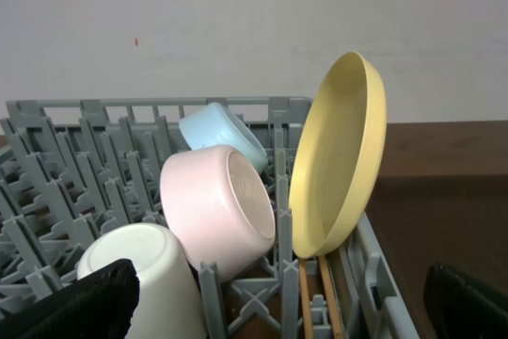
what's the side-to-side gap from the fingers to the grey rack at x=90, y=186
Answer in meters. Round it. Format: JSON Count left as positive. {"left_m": 0.22}
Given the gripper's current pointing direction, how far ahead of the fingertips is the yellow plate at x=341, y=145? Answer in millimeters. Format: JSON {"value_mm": 221}
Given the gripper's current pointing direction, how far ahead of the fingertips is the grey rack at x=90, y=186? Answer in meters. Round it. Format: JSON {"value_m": 0.24}
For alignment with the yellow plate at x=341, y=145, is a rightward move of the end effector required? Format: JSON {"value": true}
